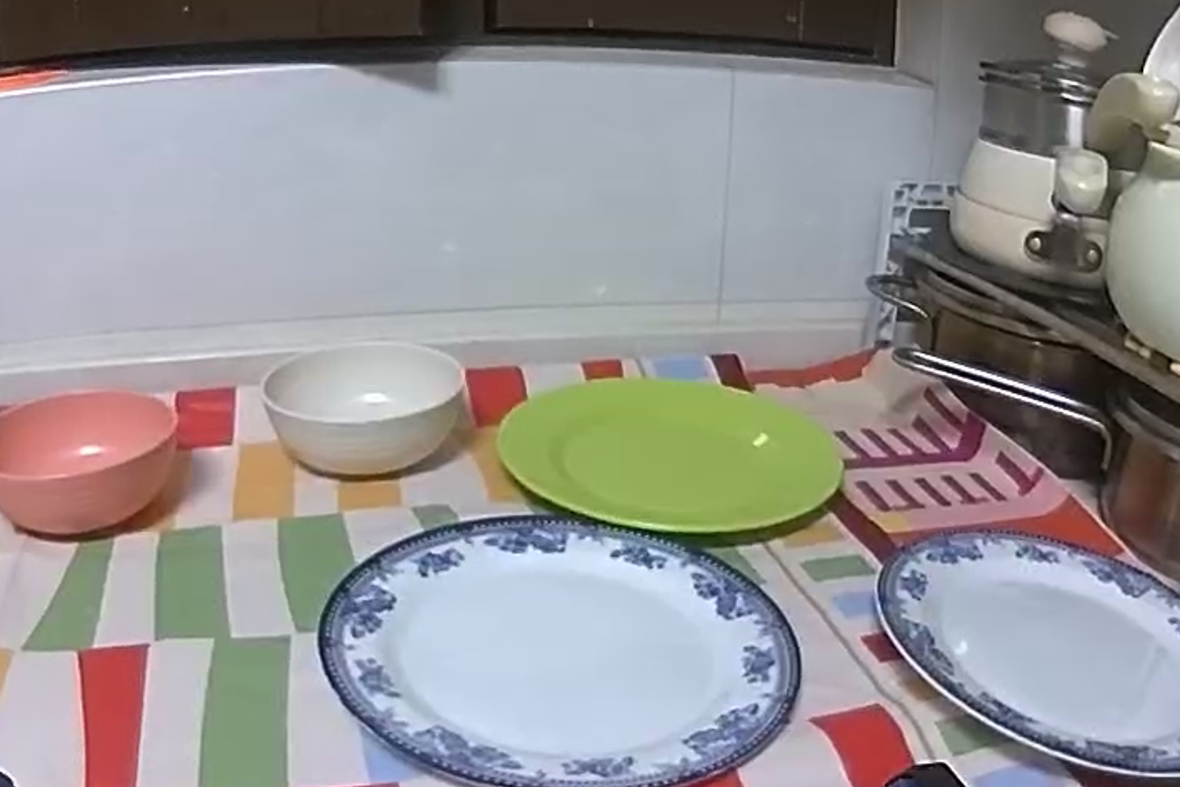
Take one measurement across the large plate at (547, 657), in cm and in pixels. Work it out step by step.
Actual span ~ 19.7 cm
Edges: (322, 624), (796, 691)
Span in pixels = sqrt((796 - 322)**2 + (691 - 624)**2) = 479 px
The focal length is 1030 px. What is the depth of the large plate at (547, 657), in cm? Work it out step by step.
Distance from the camera = focal length * actual span / span in pixels = 1030 * 19.7 / 479 = 42.4 cm
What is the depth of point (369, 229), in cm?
65.4
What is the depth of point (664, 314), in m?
0.710
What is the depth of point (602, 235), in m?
0.680
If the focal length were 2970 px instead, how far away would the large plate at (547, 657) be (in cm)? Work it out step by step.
Distance from the camera = focal length * actual span / span in pixels = 2970 * 19.7 / 479 = 122.1 cm
